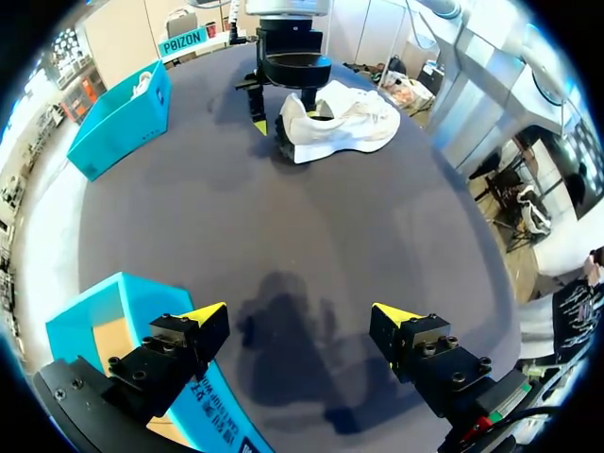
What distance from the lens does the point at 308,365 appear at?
23.2 cm

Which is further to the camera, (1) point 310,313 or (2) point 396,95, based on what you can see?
(2) point 396,95

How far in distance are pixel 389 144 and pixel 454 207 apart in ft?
0.673

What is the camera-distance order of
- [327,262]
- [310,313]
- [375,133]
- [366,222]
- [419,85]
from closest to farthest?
1. [310,313]
2. [327,262]
3. [366,222]
4. [375,133]
5. [419,85]

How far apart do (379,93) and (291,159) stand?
42.7 cm

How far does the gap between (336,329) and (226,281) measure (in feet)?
0.564

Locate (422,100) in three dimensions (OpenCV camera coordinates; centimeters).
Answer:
(137.3, -147.3, 157.4)

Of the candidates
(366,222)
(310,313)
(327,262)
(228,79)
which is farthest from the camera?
(228,79)

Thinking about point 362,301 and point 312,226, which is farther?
point 312,226

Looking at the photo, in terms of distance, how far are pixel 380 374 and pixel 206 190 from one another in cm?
42.1

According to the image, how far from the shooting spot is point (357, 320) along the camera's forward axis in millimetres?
259

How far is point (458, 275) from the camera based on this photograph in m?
0.289

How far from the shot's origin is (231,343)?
23.6 cm

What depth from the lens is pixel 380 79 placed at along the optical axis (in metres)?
1.713

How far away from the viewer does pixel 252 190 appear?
32.6 cm

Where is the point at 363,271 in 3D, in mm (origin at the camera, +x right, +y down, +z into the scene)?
(95, 60, 286)

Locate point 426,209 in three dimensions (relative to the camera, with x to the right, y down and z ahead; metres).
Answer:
(0.247, -0.044, 0.335)

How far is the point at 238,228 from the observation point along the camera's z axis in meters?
0.300

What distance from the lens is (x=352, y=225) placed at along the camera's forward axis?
0.313 meters

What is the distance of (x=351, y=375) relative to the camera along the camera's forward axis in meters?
0.227

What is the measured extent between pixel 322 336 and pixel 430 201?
0.327 meters

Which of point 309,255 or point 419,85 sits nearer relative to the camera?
point 309,255

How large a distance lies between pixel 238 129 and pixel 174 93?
0.402 meters
